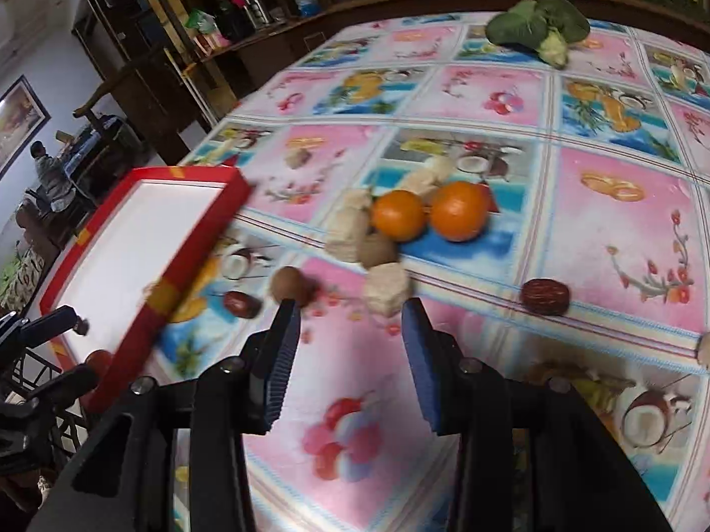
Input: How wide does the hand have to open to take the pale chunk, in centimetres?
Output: To grasp the pale chunk, the gripper must open about 2.6cm.
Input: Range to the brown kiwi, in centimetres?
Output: In this image, the depth of the brown kiwi is roughly 17.1cm.
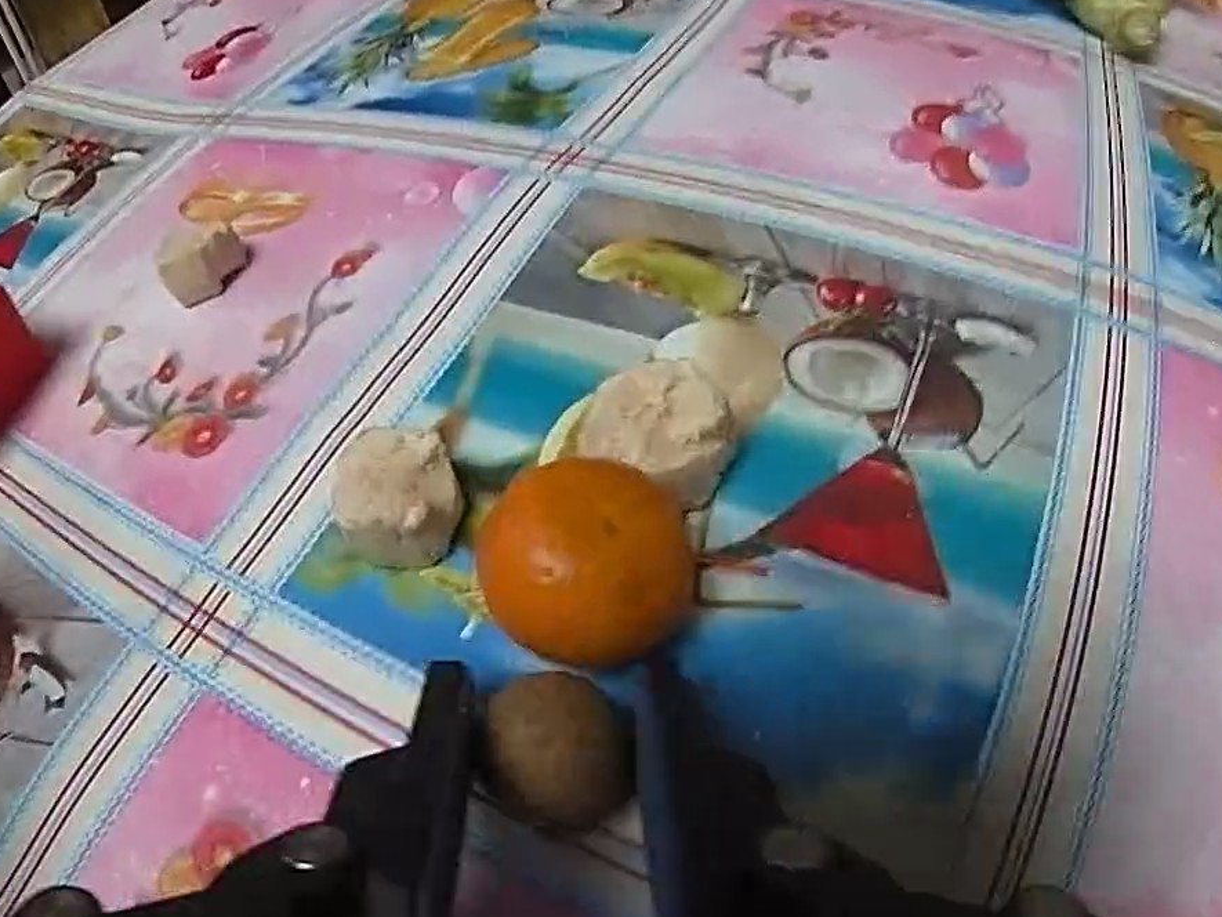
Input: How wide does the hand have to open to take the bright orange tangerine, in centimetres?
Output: To grasp the bright orange tangerine, the gripper must open about 3.2cm.
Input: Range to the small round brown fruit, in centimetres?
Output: In this image, the depth of the small round brown fruit is roughly 11.1cm.
